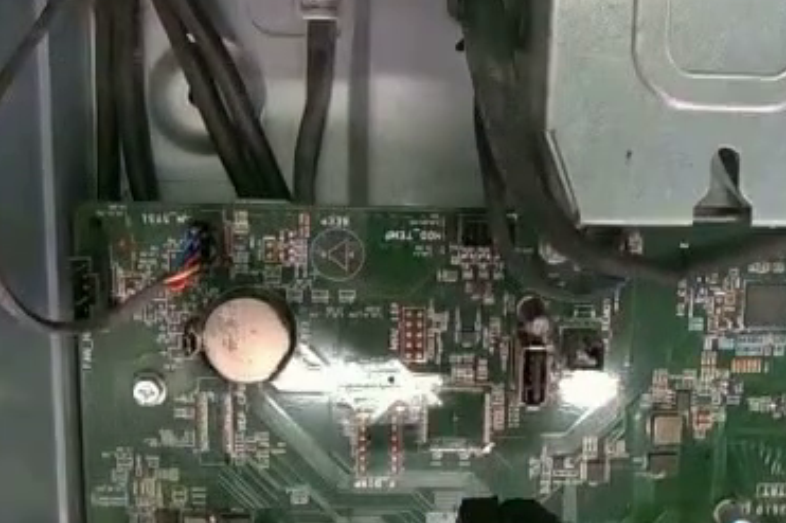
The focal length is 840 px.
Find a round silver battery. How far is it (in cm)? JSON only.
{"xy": [248, 331], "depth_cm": 18.9}
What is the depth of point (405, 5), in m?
0.200
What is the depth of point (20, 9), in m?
0.168
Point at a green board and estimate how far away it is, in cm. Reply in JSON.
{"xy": [416, 413], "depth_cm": 20.1}
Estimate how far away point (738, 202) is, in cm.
11.4
